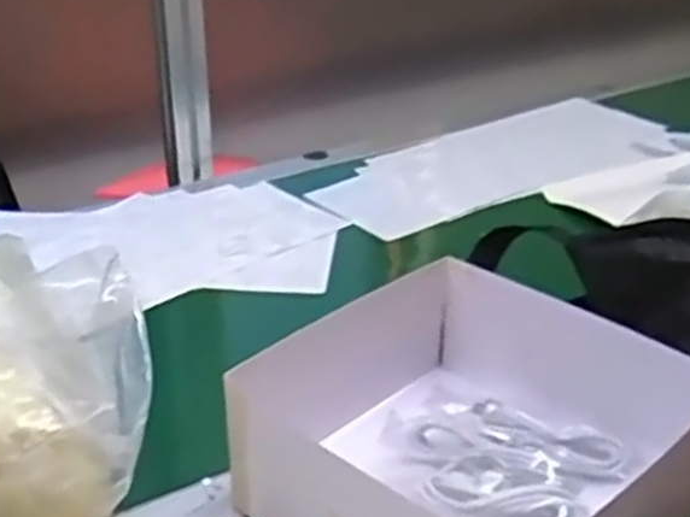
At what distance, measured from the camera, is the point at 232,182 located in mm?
1014

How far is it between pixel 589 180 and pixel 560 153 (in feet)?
0.20

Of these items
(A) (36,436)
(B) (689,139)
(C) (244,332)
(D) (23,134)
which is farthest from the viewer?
(D) (23,134)

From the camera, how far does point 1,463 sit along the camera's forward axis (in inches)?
18.36

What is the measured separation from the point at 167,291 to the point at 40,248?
0.18 metres

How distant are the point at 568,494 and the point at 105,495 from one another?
262 millimetres

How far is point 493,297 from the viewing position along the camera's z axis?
630 mm

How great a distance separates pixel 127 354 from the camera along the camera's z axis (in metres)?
0.54

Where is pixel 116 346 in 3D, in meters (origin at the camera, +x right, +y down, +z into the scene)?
(-0.131, 0.050, 0.535)

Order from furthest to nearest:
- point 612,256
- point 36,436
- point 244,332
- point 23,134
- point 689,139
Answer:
point 23,134, point 689,139, point 244,332, point 612,256, point 36,436

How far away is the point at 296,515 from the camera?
515mm

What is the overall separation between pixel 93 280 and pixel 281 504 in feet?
0.55

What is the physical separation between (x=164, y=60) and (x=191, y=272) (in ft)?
0.86

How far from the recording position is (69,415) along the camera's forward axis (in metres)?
0.49

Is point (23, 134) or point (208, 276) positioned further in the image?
point (23, 134)

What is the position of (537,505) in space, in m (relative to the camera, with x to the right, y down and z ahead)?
(0.108, 0.140, 0.545)

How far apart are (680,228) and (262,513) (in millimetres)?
363

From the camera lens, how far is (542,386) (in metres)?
0.62

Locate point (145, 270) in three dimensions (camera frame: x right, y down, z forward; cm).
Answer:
(-17.3, 1.0, 81.2)

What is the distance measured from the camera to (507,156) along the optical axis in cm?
109.9

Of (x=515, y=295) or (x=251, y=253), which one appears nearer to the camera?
(x=515, y=295)

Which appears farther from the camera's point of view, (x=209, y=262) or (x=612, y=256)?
(x=209, y=262)

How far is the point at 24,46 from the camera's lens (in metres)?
2.04
